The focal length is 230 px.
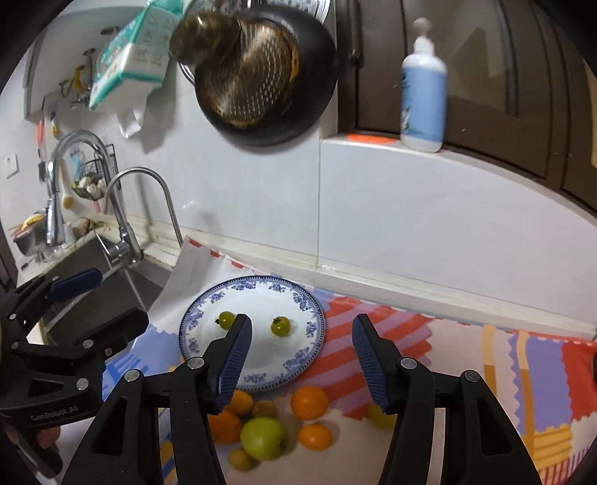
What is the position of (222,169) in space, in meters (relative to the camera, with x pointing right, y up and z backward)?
(-0.138, 0.151, -0.363)

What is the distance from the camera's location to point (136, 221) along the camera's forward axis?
584 mm

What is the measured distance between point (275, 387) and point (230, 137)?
1.152ft

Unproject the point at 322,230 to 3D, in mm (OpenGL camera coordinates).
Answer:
(31, 40, -349)

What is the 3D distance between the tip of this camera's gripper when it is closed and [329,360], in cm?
18.7

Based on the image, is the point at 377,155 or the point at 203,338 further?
the point at 203,338

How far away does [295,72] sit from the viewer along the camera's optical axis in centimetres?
19.7

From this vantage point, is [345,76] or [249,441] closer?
[249,441]

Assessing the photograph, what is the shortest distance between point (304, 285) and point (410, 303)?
0.593 ft

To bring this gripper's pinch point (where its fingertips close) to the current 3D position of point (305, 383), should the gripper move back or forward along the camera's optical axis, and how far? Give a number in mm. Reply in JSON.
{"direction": "forward", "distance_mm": 126}

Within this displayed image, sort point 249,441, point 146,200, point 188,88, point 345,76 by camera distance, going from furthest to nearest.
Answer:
point 146,200
point 188,88
point 345,76
point 249,441

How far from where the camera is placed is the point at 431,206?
10.19 inches

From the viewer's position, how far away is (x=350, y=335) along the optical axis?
316 mm

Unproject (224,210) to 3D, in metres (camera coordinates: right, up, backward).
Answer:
(-0.145, 0.086, -0.411)

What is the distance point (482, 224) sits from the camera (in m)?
0.236

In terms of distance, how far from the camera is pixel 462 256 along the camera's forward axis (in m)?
0.270

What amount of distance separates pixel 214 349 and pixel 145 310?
16.08 inches

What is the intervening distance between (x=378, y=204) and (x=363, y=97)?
0.552 feet

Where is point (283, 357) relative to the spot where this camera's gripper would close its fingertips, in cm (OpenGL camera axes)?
(-2.5, -9.6, -15.3)

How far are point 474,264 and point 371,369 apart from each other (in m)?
0.290

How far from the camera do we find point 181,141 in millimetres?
363

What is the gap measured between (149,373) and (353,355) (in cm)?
29.3

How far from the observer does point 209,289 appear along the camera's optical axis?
0.381m

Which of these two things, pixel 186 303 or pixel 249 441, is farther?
pixel 186 303

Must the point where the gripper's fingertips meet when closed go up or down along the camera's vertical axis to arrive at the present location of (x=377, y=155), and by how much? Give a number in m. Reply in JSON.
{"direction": "up", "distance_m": 0.163}

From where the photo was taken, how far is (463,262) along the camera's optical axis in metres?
0.274

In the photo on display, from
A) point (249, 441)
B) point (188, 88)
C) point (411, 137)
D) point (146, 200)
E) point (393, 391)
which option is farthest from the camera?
point (146, 200)
